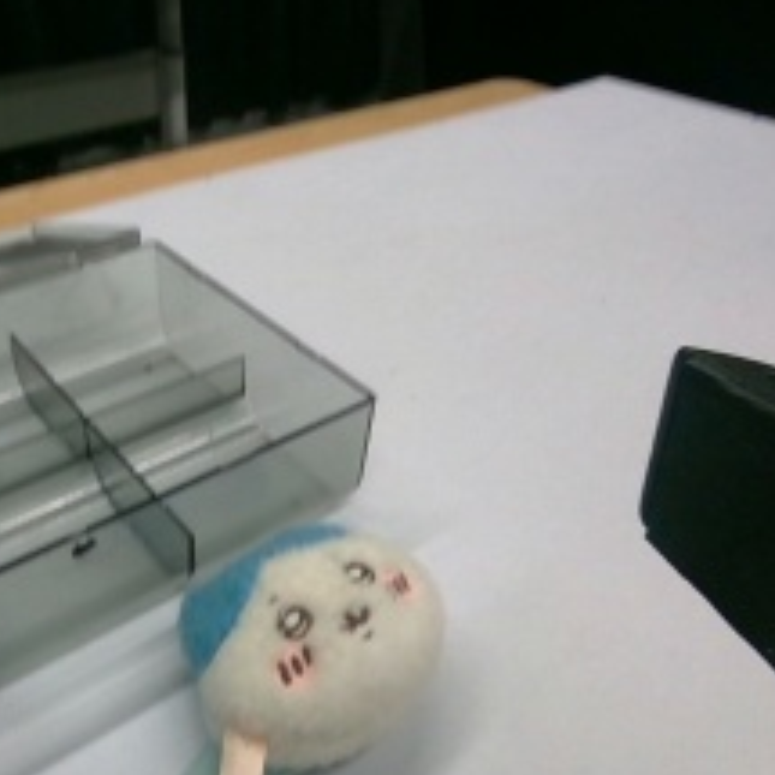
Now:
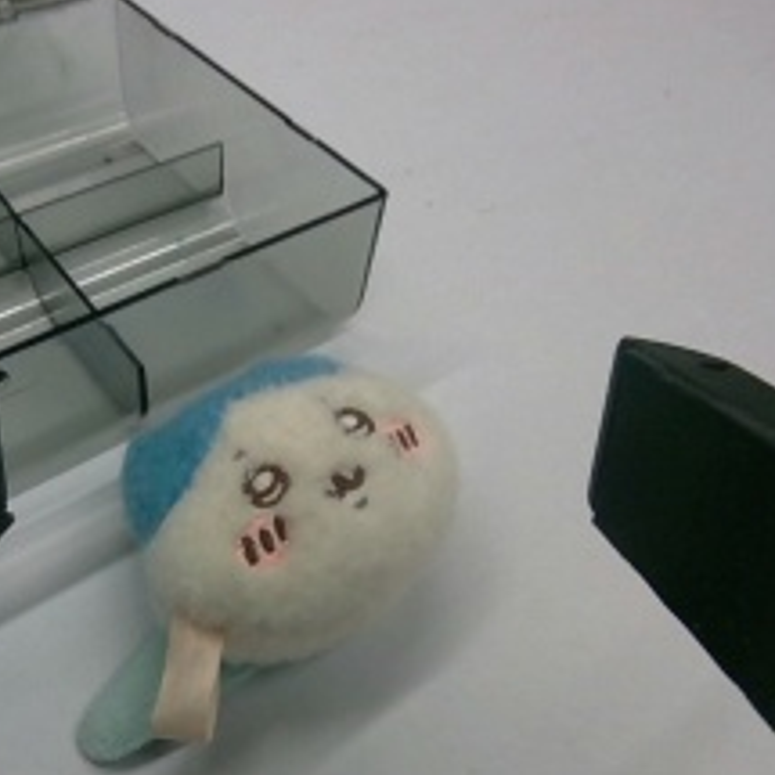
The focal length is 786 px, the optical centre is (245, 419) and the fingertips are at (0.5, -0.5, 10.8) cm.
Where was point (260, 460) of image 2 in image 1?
[289, 603]
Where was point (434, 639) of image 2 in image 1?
[435, 752]
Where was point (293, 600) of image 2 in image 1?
[320, 711]
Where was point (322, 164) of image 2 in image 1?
[323, 373]
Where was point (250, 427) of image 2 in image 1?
[280, 578]
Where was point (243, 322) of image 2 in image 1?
[268, 499]
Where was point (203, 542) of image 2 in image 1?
[248, 668]
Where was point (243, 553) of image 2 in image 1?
[279, 675]
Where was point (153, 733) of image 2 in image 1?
out of view
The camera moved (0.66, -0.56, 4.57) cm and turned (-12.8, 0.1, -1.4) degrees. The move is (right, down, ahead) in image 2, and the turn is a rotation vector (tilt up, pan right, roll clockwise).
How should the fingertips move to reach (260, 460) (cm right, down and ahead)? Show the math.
Match in image 1: (289, 603)
Lens distortion: small
With the camera's turn undone = (289, 603) rotated by (12.8, -0.1, 1.4) degrees = (284, 425)
Parallax in y = 425 - 460 = -35 px
Pixels from centre = 425 - 419 = 6 px
Depth = (focal length · move down - pixels from centre · move ahead) / parallax = (786 · (-0.56) - 6 · 4.57) / (-35) = (-440.16 - 27.42) / (-35) = -467.58 / (-35) = 13.4 cm
Right of the camera = (x - centre x) · depth / focal length = (260 - 245) · 13.4 / 786 = 0.3 cm
Down from the camera = (y - centre y) · depth / focal length = (460 - 419) · 13.4 / 786 = 0.7 cm
Offset = (right, down, depth) - fingertips = (0.3, 0.7, 13.4) - (0.5, -0.5, 10.8) = (-0.2, 1.2, 2.6) cm
Would the fingertips close on that exact spot? no
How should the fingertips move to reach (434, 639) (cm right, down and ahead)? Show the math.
Match in image 1: (435, 752)
Lens distortion: small
With the camera's turn undone = (435, 752) rotated by (12.8, -0.1, 1.4) degrees = (416, 564)
Parallax in y = 564 - 639 = -75 px
Pixels from centre = 564 - 419 = 145 px
Depth = (focal length · move down - pixels from centre · move ahead) / parallax = (786 · (-0.56) - 145 · 4.57) / (-75) = (-440.16 - 662.65) / (-75) = -1102.81 / (-75) = 14.7 cm
Right of the camera = (x - centre x) · depth / focal length = (434 - 245) · 14.7 / 786 = 3.5 cm
Down from the camera = (y - centre y) · depth / focal length = (639 - 419) · 14.7 / 786 = 4.1 cm
Offset = (right, down, depth) - fingertips = (3.5, 4.1, 14.7) - (0.5, -0.5, 10.8) = (3.0, 4.6, 3.9) cm
Would the fingertips close on that exact spot? no
